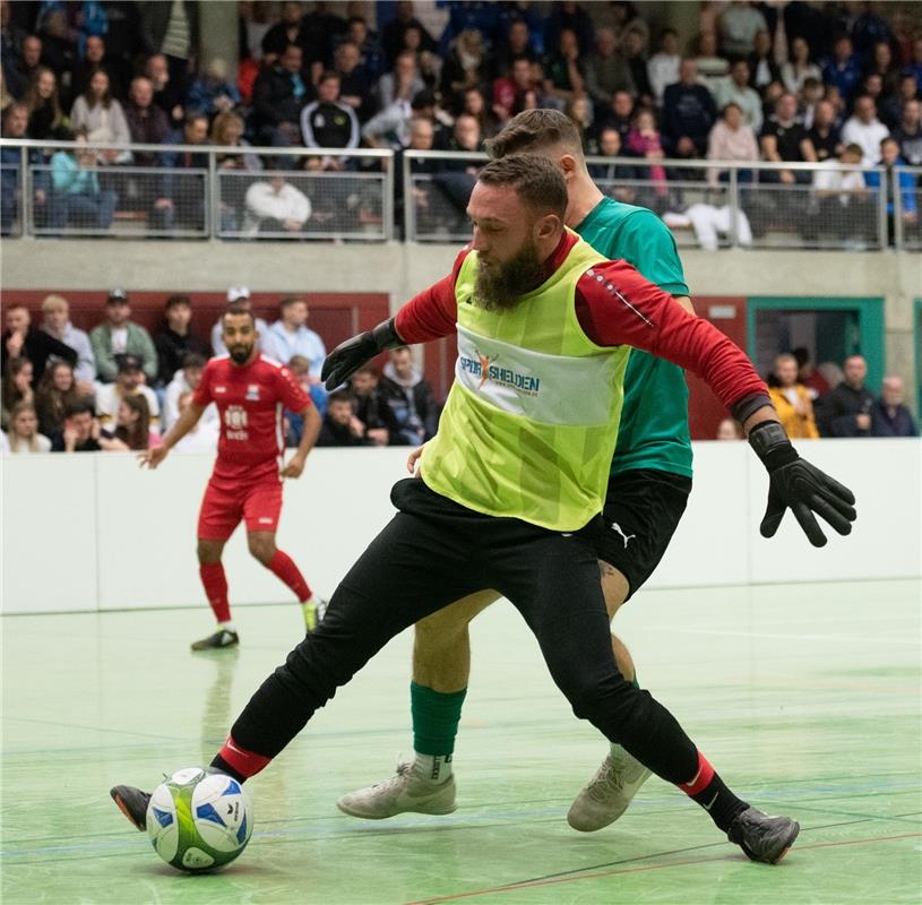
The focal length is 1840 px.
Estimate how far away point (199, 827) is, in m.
5.148
